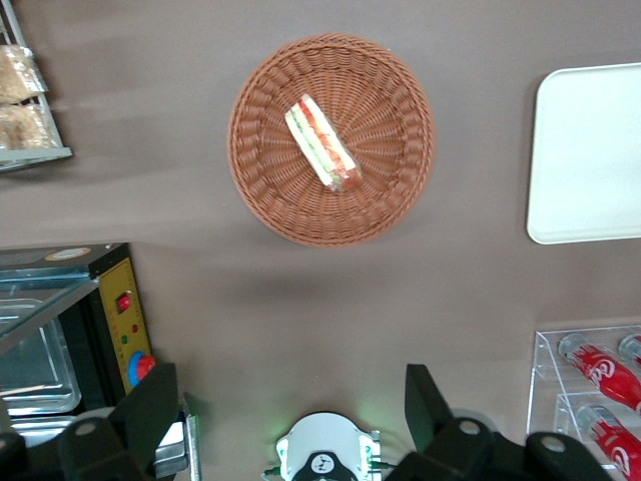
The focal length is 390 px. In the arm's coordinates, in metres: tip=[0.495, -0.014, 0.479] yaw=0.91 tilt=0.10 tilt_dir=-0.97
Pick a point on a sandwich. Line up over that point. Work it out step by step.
Sandwich: pixel (323, 143)
Where the gripper would land: (322, 202)
Gap right in the picture: about 0.003 m
Gap up in the picture: about 0.089 m
Picture right, in the arm's axes = (cos(yaw), sin(yaw)) = (cos(0.91), sin(0.91)) = (0.614, 0.790)
Picture up, in the arm's axes = (-sin(yaw), cos(yaw)) = (-0.790, 0.614)
Move = gap right * picture right + gap up * picture up = 0.003 * (0.614, 0.790) + 0.089 * (-0.790, 0.614) = (-0.068, 0.057) m
Target = tip + move = (0.495, -0.014) + (-0.068, 0.057) = (0.427, 0.043) m
Length of the move = sqrt((-0.068)^2 + 0.057^2) = 0.089 m
Lined up to begin with (within 0.02 m)? 0.089 >= 0.02, so no
